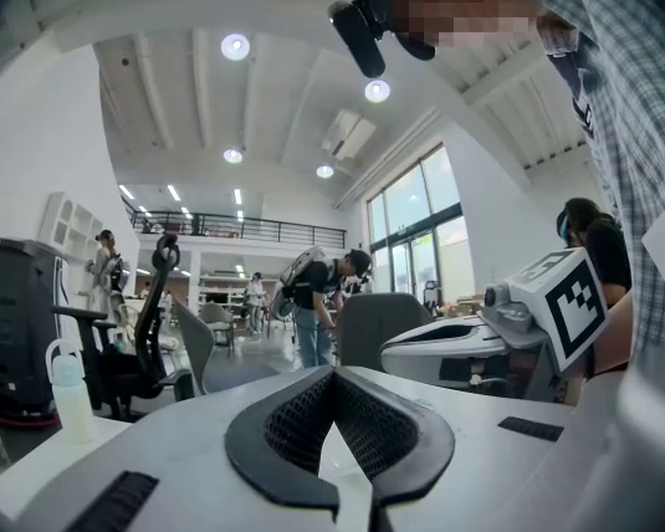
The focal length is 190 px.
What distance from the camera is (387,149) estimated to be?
13.902 ft

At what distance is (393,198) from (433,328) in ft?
18.45

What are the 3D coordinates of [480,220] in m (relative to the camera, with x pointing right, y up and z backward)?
(2.516, 0.791, -2.701)

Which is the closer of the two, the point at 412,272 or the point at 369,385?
the point at 369,385

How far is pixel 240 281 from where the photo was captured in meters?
5.03

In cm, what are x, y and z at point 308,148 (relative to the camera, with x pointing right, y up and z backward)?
(-67.6, 345.8, -500.2)

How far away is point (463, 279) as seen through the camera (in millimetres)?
3287

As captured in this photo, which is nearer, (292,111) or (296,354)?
(296,354)

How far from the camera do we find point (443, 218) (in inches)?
145.30

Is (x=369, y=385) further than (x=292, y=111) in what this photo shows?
No

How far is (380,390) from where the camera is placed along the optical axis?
0.246 feet

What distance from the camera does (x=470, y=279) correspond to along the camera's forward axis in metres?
3.14

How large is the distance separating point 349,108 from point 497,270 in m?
4.67

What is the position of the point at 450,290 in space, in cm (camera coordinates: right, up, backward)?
(245.5, -48.9, -352.6)

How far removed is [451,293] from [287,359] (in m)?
3.36

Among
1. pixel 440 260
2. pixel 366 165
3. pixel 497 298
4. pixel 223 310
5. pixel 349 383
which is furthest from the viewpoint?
pixel 366 165

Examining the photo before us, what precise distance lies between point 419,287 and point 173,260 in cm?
461.5

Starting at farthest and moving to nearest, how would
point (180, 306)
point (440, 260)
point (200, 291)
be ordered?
1. point (200, 291)
2. point (440, 260)
3. point (180, 306)

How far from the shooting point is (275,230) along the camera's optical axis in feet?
18.12

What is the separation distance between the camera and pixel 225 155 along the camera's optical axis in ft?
13.78

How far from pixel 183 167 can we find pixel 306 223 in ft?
13.62

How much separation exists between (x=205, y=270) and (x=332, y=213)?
444.7 cm

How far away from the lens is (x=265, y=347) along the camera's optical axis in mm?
2795
